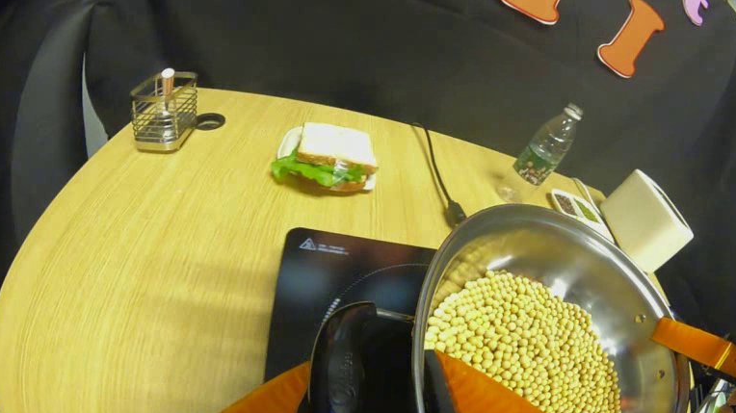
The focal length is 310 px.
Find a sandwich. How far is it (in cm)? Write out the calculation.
Location: (330, 158)
Opposite edges: (291, 150), (377, 165)
Span in the image = √((377 − 291)² + (165 − 150)²) = 87 px
True span ≈ 11.1 cm
Depth = focal length × true span / span in the image = 310 × 11.1 / 87 = 39.6 cm
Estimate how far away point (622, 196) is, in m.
0.566
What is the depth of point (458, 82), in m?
0.570
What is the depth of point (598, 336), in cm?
19.8
